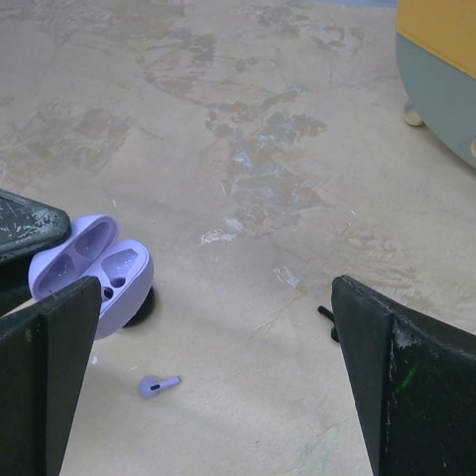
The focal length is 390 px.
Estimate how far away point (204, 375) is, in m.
0.315
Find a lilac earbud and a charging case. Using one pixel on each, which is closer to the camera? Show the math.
Lilac earbud: pixel (151, 386), depth ≈ 30.8 cm
Charging case: pixel (91, 252), depth ≈ 17.6 cm
Depths: 17.6 < 30.8
Answer: charging case
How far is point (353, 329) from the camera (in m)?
0.126
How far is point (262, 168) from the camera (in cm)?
38.5
